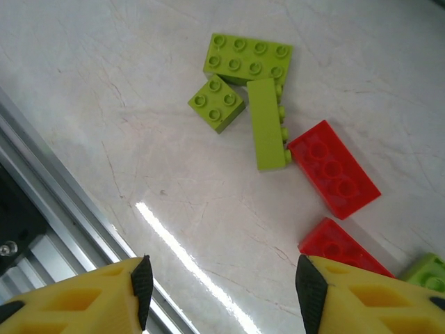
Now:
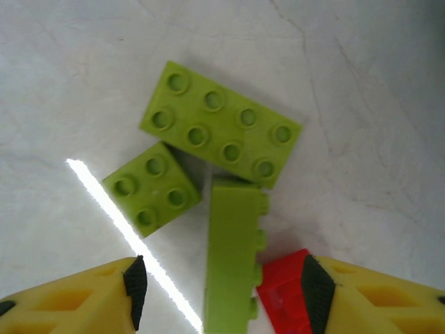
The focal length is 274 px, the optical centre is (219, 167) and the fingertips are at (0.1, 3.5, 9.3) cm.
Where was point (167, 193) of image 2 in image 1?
[223, 98]
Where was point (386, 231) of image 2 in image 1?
[376, 106]
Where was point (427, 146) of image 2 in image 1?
[385, 46]
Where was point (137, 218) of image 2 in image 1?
[208, 116]
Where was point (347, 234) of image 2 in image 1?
[348, 114]
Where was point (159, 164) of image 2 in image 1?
[216, 83]
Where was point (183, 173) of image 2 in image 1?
[230, 88]
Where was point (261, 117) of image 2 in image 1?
[267, 45]
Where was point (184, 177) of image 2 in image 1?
[231, 89]
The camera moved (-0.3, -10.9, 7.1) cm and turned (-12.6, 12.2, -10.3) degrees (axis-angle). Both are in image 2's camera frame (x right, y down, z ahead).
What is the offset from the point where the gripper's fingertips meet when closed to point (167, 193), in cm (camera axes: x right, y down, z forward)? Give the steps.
Same point in image 1: (223, 98)
Lens distortion: small
With the camera's turn undone = (223, 98) rotated by (12.6, -12.2, 10.3) degrees = (181, 24)
Shift in y = 24 - 193 = -169 px
Pixels from centre = 24 - 167 = -143 px
Depth = (focal length × move down - pixels from centre × move ahead) / shift = (274 × (-10.9) - (-143) × 7.1) / (-169) = (-2986.6 - (-1015.3)) / (-169) = -1971.3 / (-169) = 11.7 cm
Right of the camera = (x - centre x) × depth / focal length = (167 - 219) × 11.7 / 274 = -2.2 cm
Down from the camera = (y - centre y) × depth / focal length = (193 - 167) × 11.7 / 274 = 1.1 cm
Offset = (right, down, depth) - fingertips = (-2.2, 1.1, 11.7) - (0.1, 3.5, 9.3) = (-2.3, -2.4, 2.4) cm
Between the fingers? no
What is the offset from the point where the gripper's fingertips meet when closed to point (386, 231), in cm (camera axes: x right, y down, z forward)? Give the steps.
Same point in image 1: (376, 106)
Lens distortion: small
With the camera's turn undone = (376, 106) rotated by (12.6, -12.2, 10.3) degrees = (326, 72)
Shift in y = 72 - 231 = -159 px
Pixels from centre = 72 - 167 = -95 px
Depth = (focal length × move down - pixels from centre × move ahead) / shift = (274 × (-10.9) - (-95) × 7.1) / (-159) = (-2986.6 - (-674.5)) / (-159) = -2312.1 / (-159) = 14.5 cm
Right of the camera = (x - centre x) × depth / focal length = (386 - 219) × 14.5 / 274 = 8.8 cm
Down from the camera = (y - centre y) × depth / focal length = (231 - 167) × 14.5 / 274 = 3.4 cm
Offset = (right, down, depth) - fingertips = (8.8, 3.4, 14.5) - (0.1, 3.5, 9.3) = (8.7, -0.1, 5.2) cm
Between the fingers? no
